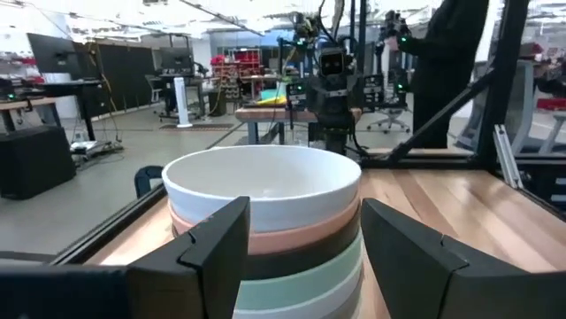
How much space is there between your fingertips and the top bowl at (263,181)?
The top bowl at (263,181) is 187 mm away.

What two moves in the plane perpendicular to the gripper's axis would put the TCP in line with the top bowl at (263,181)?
Go 33 mm left and 63 mm down.

